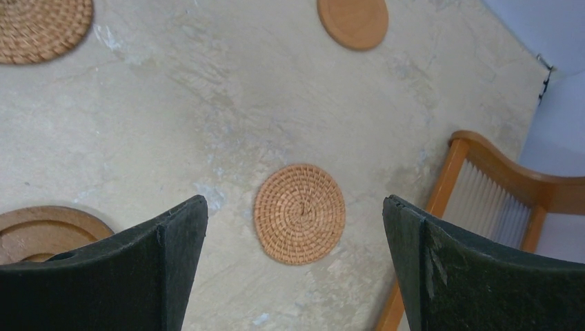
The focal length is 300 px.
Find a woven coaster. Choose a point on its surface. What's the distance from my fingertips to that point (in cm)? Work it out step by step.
Where the fingertips would meet: pixel (294, 201), depth ≈ 15.0 cm
Woven coaster: pixel (299, 206), depth ≈ 29.6 cm
Forward = object depth - fingertip depth = 29.6 - 15.0 = 14.6 cm
Right of the fingertips ≈ 0.3 cm
Down from the fingertips ≈ 2.0 cm
Straight-line distance = √(forward² + right² + down²) = √(14.6² + 0.3² + 2.0²) = 14.7 cm
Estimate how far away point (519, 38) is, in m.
0.47
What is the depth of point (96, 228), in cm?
23.1
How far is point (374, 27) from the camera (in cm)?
34.3
